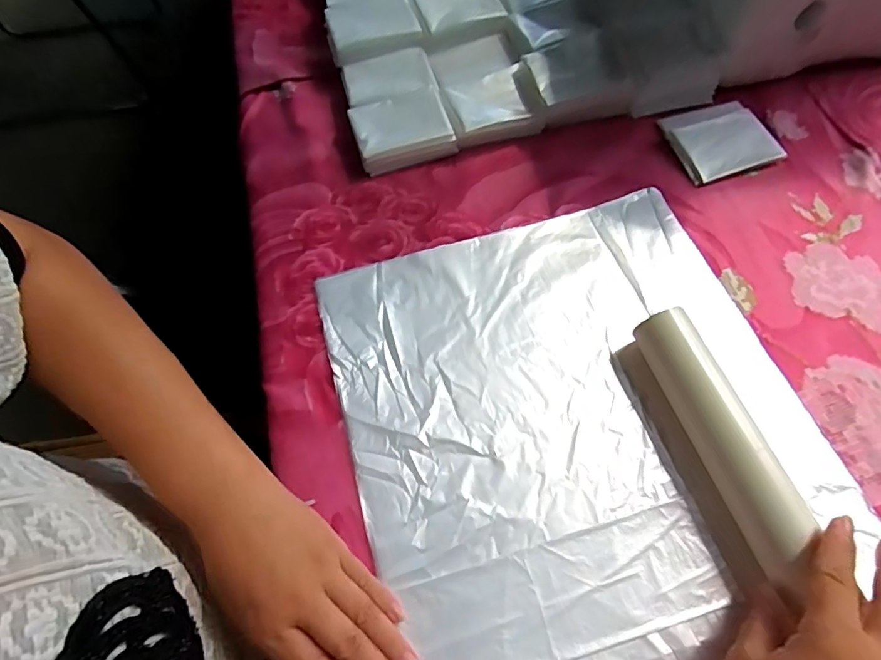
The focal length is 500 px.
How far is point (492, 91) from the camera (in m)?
0.46
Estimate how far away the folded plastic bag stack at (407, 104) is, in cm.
47.6
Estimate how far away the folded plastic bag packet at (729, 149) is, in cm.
46.1
